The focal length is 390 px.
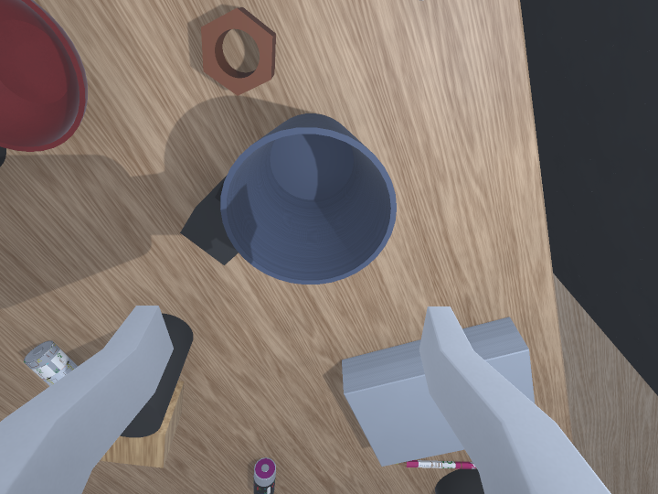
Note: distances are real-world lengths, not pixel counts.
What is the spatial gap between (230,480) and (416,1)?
0.55 m

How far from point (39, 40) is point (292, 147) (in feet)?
0.52

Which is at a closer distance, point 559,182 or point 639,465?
point 559,182

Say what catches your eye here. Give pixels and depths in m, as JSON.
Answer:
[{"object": "cup", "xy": [308, 202], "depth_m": 0.281}, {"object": "pencil", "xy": [439, 464], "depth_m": 0.476}, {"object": "cube", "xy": [210, 228], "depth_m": 0.257}, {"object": "box", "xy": [406, 399], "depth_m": 0.351}, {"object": "bowl", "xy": [37, 80], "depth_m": 0.237}, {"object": "battery", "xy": [49, 362], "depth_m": 0.345}]

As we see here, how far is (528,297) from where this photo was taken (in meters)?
0.34

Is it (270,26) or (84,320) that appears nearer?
(270,26)

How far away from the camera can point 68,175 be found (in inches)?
10.79

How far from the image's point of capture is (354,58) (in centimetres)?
23.7

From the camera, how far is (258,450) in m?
0.46

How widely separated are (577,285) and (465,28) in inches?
27.04

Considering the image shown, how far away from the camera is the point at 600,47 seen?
1.448 feet

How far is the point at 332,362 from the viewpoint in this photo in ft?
1.26

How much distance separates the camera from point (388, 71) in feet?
0.79

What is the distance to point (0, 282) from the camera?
323 mm

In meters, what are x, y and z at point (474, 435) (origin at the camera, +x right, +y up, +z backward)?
(0.034, -0.045, -0.092)

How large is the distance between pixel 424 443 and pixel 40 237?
15.31 inches

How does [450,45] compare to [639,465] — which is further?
[639,465]

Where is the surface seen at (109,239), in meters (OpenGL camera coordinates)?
(-0.171, 0.006, -0.303)
